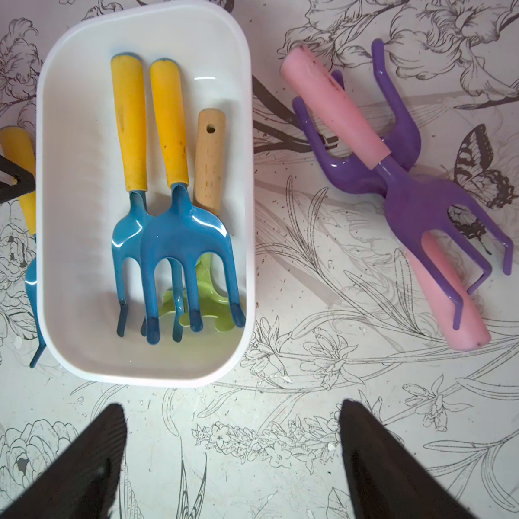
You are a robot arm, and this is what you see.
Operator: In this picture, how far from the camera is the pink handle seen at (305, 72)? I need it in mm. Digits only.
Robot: 210
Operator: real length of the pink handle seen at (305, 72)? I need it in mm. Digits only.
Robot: 98
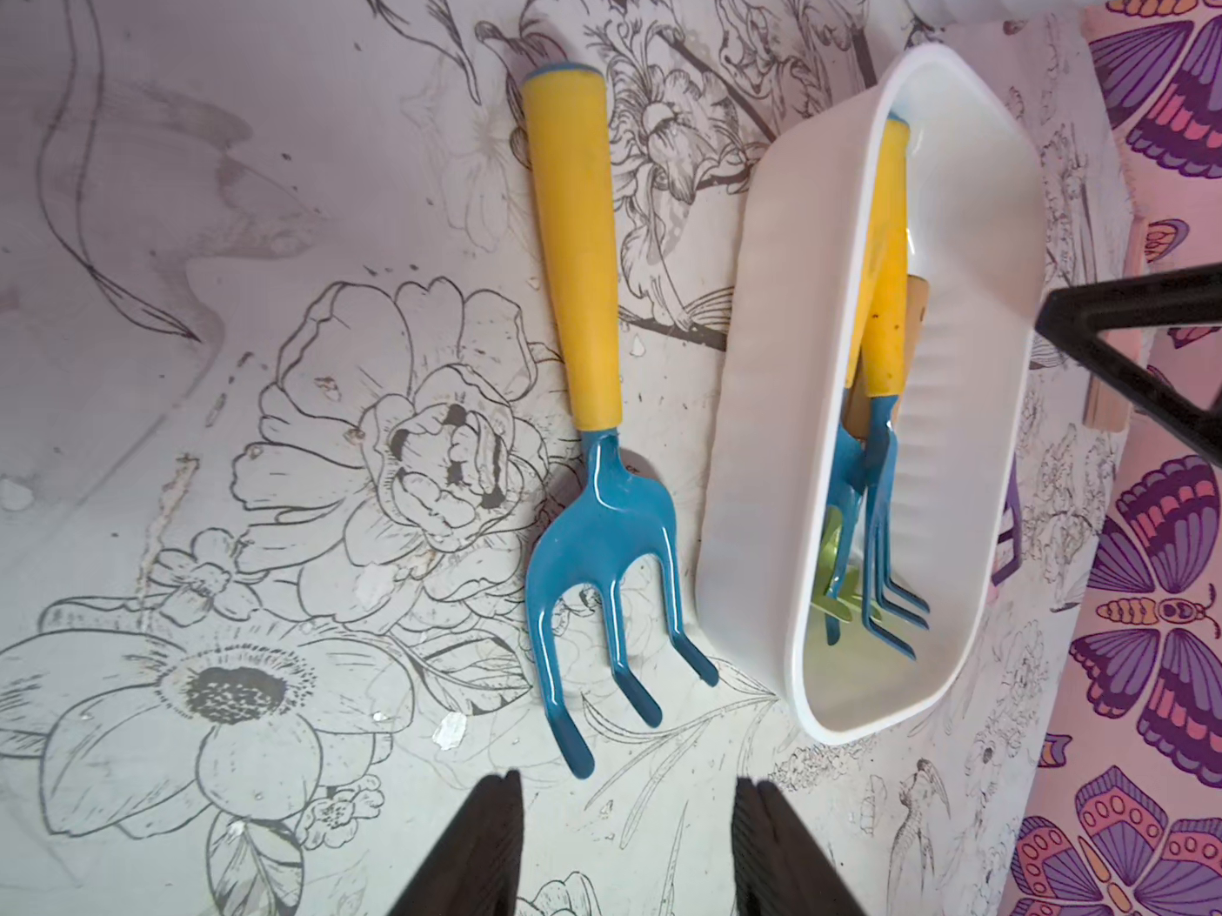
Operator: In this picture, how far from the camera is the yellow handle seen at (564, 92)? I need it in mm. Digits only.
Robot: 169
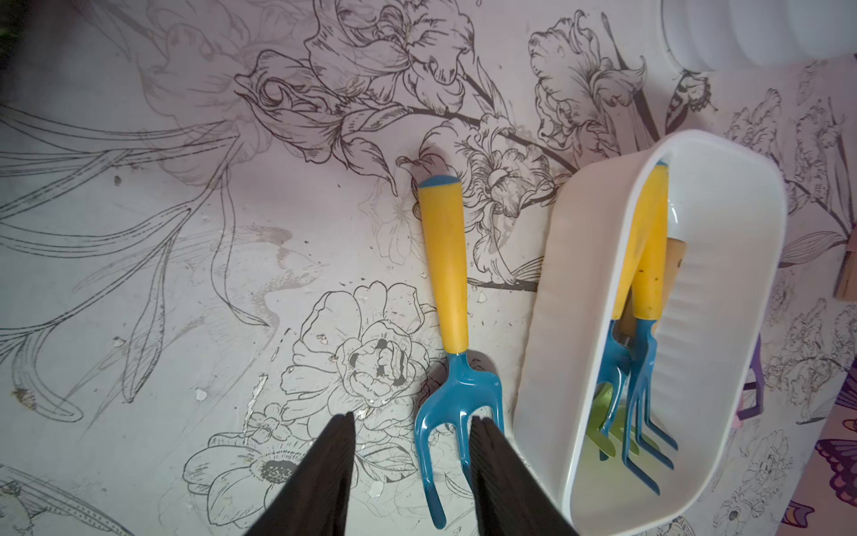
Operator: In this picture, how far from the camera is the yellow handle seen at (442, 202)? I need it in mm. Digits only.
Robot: 165
